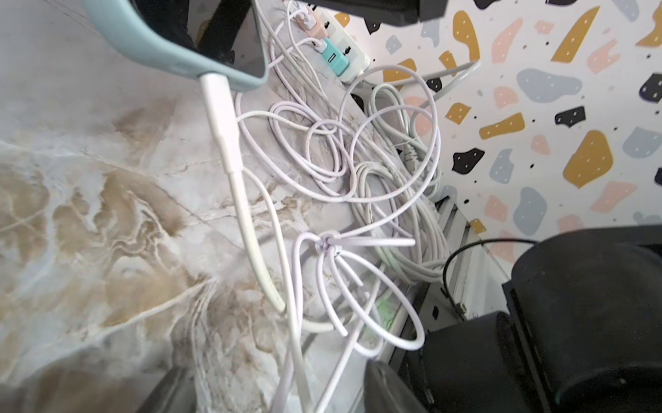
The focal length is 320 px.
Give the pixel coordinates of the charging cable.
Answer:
(224, 128)

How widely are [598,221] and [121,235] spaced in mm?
516

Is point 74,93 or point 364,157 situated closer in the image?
point 74,93

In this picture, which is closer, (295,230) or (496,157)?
(295,230)

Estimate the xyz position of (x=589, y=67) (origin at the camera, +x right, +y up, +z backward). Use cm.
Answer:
(28.2, 14.7, -40.4)

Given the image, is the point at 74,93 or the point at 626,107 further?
the point at 626,107

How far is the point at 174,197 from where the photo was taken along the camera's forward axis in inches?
6.42

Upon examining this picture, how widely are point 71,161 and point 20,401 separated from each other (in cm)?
9.2

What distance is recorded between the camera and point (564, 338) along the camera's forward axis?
0.551 ft

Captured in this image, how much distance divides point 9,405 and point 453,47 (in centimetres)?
50.9

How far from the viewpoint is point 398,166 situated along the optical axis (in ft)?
1.345

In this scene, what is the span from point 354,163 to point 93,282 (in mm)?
257

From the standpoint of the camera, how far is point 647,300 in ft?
0.522

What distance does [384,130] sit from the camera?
0.462m

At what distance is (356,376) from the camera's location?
20.0 centimetres

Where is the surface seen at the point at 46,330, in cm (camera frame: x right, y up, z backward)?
(-10.1, -4.2, -10.1)

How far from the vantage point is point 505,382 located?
18.6cm

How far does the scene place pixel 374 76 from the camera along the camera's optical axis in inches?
19.38
